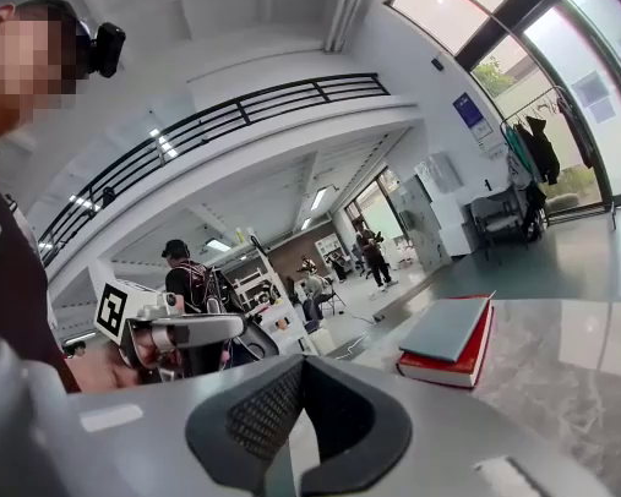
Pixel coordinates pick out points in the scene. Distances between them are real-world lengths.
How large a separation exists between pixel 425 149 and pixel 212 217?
12.945 feet

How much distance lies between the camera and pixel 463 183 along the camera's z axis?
2.49 meters

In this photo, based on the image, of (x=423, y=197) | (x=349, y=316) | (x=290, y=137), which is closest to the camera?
(x=290, y=137)

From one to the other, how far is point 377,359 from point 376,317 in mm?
2443

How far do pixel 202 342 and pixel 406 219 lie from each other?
404.7cm

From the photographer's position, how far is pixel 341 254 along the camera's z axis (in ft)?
17.39

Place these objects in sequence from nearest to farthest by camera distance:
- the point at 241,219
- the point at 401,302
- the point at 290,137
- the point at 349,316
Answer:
the point at 290,137
the point at 401,302
the point at 349,316
the point at 241,219

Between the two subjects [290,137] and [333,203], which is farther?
[333,203]

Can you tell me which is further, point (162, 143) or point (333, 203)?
point (333, 203)

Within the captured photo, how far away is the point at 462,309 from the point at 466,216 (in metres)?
2.92

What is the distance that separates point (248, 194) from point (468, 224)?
3.66 meters

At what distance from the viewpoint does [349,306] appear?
153.82 inches

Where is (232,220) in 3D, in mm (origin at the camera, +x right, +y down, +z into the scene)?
(-1681, -612, 3804)

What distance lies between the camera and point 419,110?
2551 millimetres

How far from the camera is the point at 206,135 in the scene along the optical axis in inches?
86.77

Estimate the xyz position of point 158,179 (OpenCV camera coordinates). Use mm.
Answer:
(-1722, -829, 1715)

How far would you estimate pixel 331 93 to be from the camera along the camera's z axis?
2593mm

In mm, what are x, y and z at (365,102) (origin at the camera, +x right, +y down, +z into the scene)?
(809, -2173, 2331)

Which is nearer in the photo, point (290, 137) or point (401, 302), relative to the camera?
point (290, 137)

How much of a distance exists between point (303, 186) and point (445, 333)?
3.88 meters

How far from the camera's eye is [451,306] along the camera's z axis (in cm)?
41.3

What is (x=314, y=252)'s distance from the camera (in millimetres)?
5331

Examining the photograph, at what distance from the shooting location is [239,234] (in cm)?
212.7
